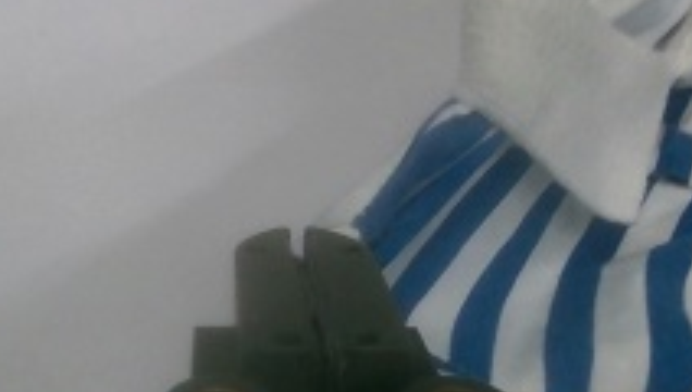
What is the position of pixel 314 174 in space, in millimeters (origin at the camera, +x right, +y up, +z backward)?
(-10, 6, -218)

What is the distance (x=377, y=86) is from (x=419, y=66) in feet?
0.071

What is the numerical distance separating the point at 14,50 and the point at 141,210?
73 mm

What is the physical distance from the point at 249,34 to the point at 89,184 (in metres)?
0.087

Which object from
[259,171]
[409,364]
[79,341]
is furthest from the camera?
[259,171]

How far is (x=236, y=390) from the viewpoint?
0.071 m

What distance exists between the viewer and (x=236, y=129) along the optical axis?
221mm

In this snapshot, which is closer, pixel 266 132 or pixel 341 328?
pixel 341 328

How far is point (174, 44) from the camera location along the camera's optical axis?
0.236m

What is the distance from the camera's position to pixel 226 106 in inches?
8.87

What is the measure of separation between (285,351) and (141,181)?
130 mm

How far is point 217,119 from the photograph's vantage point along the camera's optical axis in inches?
8.70

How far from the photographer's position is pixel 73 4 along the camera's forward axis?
0.769 feet

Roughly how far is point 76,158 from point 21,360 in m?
0.064

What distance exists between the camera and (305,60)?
249 mm

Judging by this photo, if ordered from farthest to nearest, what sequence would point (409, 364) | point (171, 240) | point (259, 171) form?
point (259, 171)
point (171, 240)
point (409, 364)

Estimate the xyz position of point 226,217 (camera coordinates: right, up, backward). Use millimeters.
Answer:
(-34, -6, -199)

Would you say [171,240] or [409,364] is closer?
[409,364]

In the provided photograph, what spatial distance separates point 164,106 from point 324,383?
0.155 meters

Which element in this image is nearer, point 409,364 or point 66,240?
point 409,364

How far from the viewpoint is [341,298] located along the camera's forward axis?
0.090m

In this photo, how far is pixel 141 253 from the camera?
7.23 inches

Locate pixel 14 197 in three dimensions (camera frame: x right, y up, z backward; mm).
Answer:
(-90, 0, -183)
